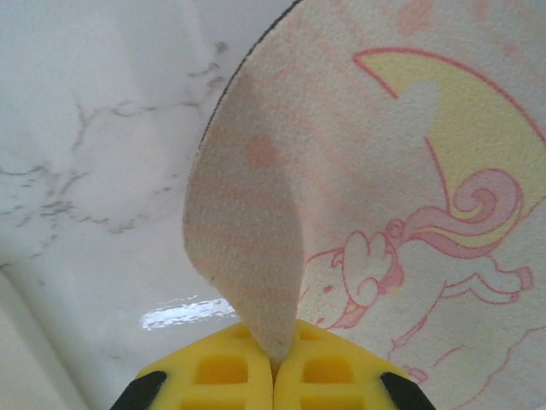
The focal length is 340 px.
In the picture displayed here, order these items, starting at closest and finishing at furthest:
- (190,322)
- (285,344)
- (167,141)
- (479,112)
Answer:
(285,344) < (479,112) < (167,141) < (190,322)

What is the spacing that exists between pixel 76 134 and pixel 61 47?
2.8 cm

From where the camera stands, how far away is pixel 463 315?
0.404 feet

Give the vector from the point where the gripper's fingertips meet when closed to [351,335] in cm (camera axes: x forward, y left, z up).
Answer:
(2.2, -2.7, -0.8)

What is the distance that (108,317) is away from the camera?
14.3 cm

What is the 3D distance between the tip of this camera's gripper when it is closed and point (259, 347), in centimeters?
2.1

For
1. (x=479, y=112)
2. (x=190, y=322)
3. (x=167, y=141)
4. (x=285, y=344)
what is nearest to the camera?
(x=285, y=344)

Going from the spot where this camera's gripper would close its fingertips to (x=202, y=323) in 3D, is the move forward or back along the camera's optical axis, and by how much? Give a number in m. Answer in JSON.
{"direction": "forward", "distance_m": 0.046}

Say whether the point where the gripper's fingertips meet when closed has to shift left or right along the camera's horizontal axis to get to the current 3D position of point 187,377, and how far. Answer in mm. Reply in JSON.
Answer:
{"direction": "left", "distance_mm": 17}

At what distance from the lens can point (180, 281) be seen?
13.3 cm

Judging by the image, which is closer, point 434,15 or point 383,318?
point 434,15

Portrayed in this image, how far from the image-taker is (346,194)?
0.329 ft

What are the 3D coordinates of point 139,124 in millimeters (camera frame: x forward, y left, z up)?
(114, 45, 28)

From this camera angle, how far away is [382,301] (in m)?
0.115

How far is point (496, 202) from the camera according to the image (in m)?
0.105

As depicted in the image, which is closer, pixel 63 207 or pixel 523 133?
pixel 523 133

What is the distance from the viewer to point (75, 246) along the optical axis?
0.133 m

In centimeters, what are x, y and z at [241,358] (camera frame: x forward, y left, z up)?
(7.0, 0.7, -3.2)

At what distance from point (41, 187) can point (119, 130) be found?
0.134 feet

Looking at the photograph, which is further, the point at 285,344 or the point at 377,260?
the point at 377,260

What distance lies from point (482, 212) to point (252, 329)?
0.268 ft

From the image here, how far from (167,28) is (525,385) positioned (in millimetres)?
187

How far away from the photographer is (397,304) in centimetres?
11.7

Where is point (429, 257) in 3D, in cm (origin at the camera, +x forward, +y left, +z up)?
(11.2, -5.3, -1.7)

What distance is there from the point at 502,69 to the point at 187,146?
97mm

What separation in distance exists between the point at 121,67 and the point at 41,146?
4.4cm

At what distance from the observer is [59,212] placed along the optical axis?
0.128 metres
